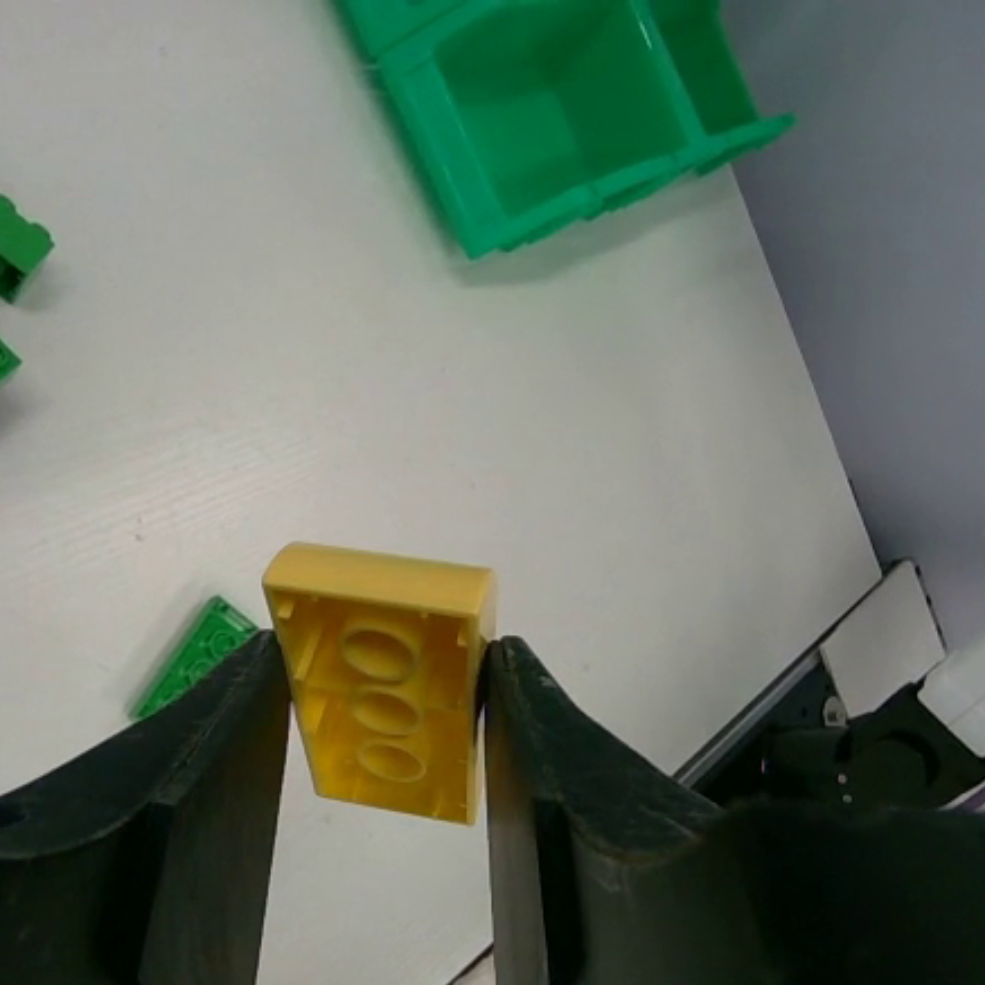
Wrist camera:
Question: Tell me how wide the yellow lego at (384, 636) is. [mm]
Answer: roughly 29 mm

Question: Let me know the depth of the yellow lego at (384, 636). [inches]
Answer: roughly 5.0 in

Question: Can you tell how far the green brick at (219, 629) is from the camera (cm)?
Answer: roughly 38.1 cm

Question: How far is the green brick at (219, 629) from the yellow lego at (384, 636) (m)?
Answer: roughly 0.267 m

